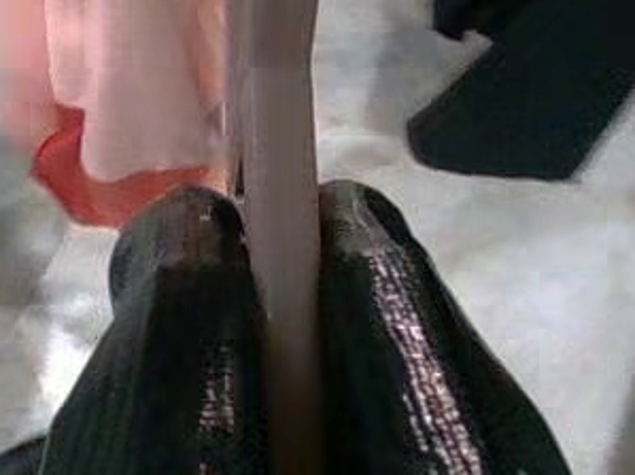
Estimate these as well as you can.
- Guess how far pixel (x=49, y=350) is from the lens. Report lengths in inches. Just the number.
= 28.5
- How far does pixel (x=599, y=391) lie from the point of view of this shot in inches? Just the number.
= 32.6
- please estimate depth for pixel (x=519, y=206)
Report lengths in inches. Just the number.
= 33.7
